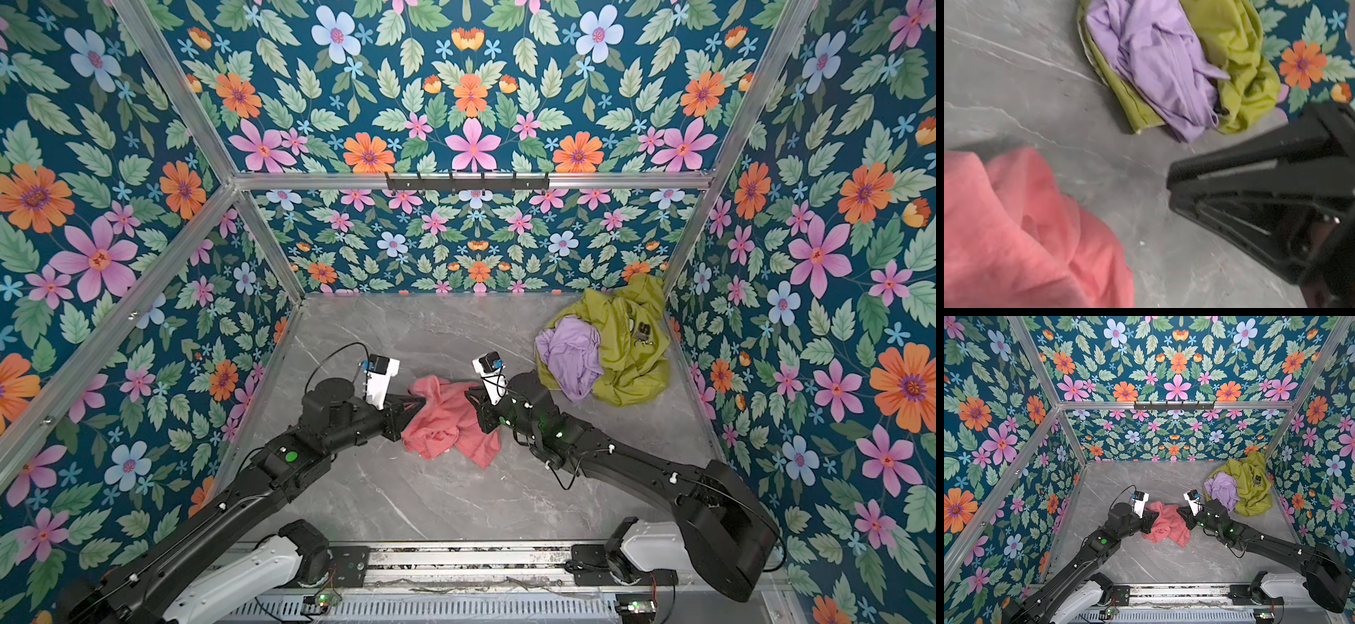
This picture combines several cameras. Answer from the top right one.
Operator: Distance of the surface at (1165,31) from the lens? Roughly is fine.
Robot: 49cm
Operator: Where along the depth axis is the surface at (1326,224), counting from the camera? Roughly is fine.
Robot: 16cm
Operator: distance camera the surface at (1106,224)
Roughly is fine.
Robot: 34cm
